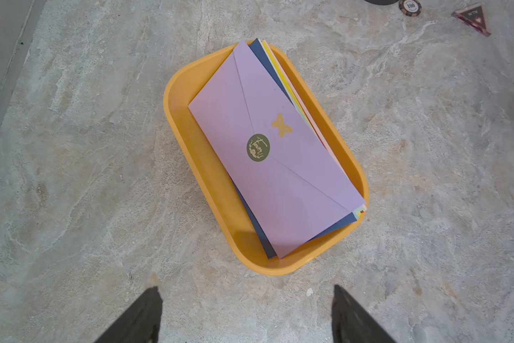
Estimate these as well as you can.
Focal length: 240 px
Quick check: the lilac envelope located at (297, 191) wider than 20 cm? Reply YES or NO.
NO.
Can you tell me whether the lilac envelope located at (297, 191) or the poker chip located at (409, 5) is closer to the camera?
The lilac envelope.
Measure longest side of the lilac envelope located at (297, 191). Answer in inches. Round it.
Approx. 8 in.
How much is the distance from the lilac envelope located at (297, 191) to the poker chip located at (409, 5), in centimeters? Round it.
Approx. 40 cm.
